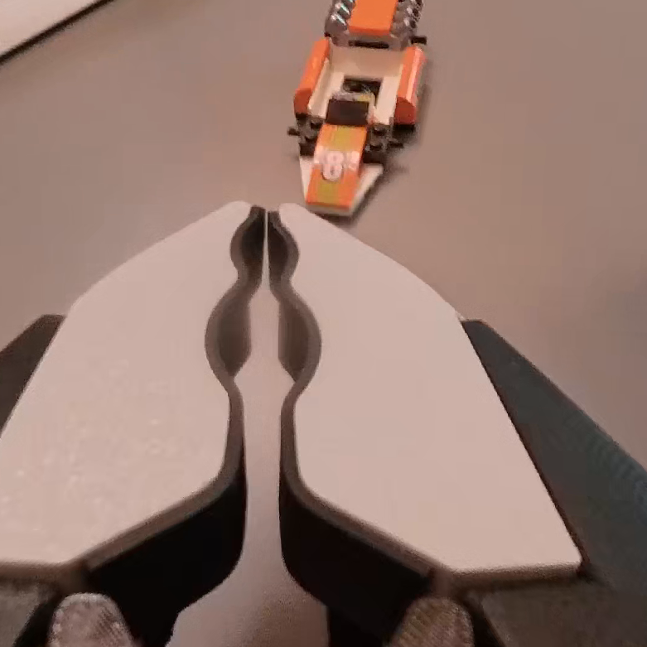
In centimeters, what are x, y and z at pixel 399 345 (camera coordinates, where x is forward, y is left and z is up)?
(9.3, -1.0, -0.2)

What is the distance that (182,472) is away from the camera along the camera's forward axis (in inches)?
2.88

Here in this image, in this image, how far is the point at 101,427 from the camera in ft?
0.252

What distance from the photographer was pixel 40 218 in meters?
0.242

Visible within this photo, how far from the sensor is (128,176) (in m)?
0.253

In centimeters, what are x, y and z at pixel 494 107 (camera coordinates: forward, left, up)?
(26.5, -6.6, 8.8)

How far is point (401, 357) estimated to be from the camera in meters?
0.091

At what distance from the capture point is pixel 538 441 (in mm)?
81

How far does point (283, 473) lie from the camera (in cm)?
7.5

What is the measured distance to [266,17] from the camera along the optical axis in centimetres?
30.4

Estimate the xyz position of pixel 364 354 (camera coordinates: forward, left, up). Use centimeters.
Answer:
(9.1, -0.5, -0.3)

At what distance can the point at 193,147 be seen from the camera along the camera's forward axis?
0.849 feet
